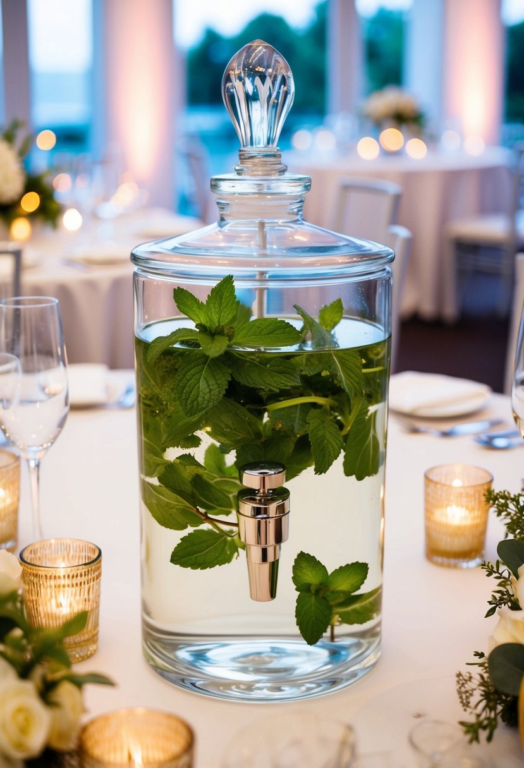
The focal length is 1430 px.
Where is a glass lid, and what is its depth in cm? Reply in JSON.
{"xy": [260, 194], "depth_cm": 96.6}
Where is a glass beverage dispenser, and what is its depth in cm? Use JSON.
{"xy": [260, 427], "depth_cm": 94.3}
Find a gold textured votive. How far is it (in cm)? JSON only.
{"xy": [63, 589], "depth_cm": 101.2}
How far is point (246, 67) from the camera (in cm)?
98.0
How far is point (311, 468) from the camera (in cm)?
96.1
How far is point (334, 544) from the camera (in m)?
0.982
